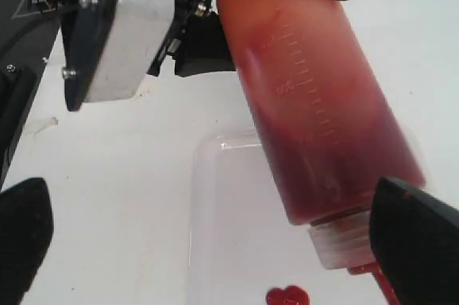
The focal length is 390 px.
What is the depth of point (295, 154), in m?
0.149
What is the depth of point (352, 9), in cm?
45.9
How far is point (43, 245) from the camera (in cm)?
11.7
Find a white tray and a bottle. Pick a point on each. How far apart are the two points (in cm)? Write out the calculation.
White tray: at (248, 251), depth ≈ 31.7 cm
Bottle: at (330, 135), depth ≈ 14.3 cm
Difference across the image ≈ 10.3 cm
Depth difference = 31.7 - 14.3 = 17.4 cm
Total distance = √(difference across the image² + depth difference²) = √(10.3² + 17.4²) = 20.2 cm
